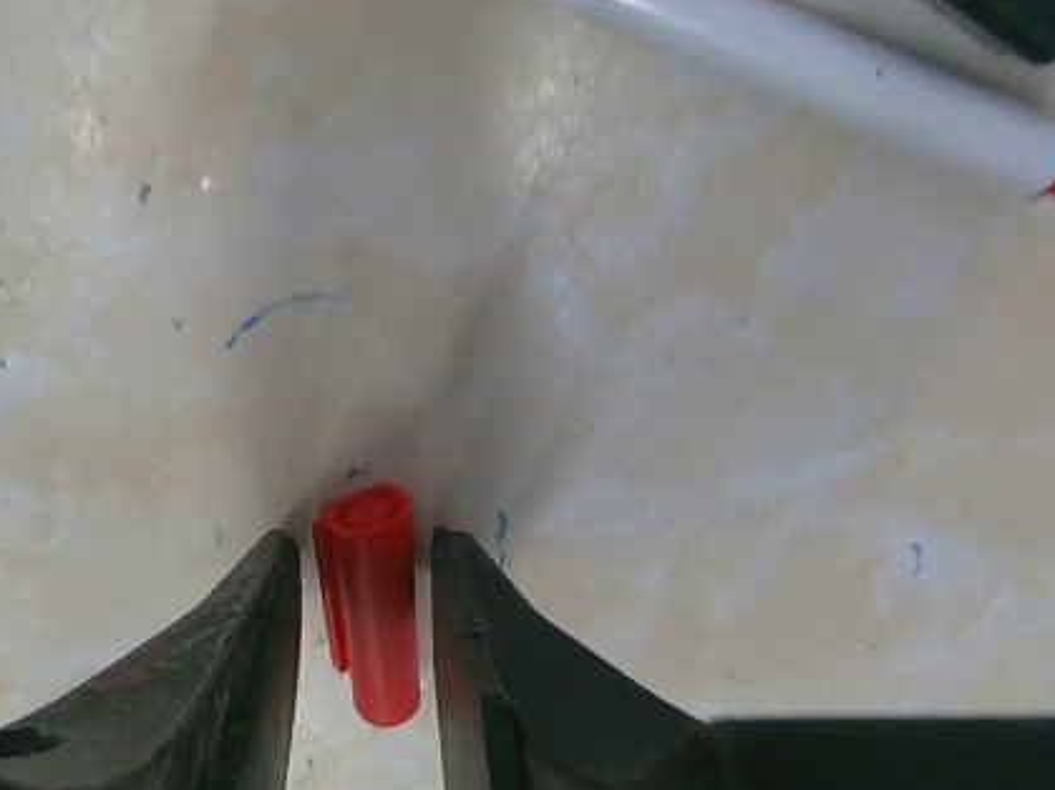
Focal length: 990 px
Would turning the camera to the left make the red pen cap near (361, 529) drift toward the edge of the frame? -> no
Scanning sideways across the image, starting from which edge, left or right, would the red pen cap near (361, 529) turn up later? -> right
